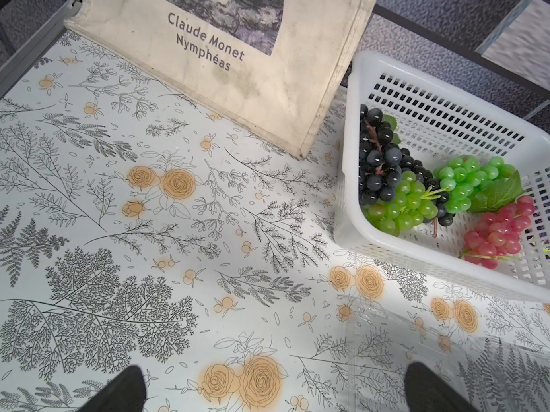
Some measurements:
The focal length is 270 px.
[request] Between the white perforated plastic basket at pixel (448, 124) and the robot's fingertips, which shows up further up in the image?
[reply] The white perforated plastic basket at pixel (448, 124).
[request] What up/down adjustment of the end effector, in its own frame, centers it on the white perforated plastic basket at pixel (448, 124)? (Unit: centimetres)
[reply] Up by 3.0 centimetres.
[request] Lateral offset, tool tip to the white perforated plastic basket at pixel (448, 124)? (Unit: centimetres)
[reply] Right by 26.6 centimetres.
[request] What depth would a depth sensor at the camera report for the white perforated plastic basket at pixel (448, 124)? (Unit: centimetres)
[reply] 40.1 centimetres.
